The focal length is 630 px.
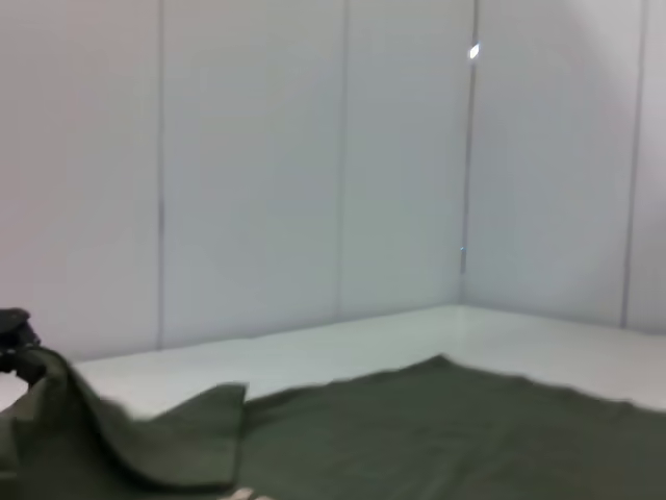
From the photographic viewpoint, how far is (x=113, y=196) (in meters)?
0.943

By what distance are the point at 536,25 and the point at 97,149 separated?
932 mm

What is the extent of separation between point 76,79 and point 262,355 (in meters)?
0.477

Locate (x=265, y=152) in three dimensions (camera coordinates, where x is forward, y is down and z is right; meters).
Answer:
(1.118, -0.177, -0.129)

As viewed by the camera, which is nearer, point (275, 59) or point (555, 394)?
point (555, 394)

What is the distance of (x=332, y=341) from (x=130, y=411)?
43.7 cm

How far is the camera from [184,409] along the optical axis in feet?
2.228

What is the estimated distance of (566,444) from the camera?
60.3cm

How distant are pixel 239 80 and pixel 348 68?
25.1 centimetres

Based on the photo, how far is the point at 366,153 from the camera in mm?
1277

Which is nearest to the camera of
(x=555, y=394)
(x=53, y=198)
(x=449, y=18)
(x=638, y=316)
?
(x=555, y=394)

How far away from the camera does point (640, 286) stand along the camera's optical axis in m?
1.196

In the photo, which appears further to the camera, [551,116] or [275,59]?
[551,116]

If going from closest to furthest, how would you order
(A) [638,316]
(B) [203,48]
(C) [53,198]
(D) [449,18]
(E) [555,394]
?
(E) [555,394] < (C) [53,198] < (B) [203,48] < (A) [638,316] < (D) [449,18]

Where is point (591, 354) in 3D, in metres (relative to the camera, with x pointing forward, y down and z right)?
(0.993, 0.159, 0.394)

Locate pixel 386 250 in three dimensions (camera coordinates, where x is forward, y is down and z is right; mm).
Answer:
(1338, -4, 102)

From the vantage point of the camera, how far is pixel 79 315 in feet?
3.047

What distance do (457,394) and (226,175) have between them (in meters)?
0.542

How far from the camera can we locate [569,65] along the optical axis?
1283mm

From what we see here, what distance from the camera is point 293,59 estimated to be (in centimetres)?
114.4

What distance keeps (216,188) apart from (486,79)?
0.716m

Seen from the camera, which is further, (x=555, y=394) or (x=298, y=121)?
(x=298, y=121)

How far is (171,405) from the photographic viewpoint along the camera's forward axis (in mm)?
715
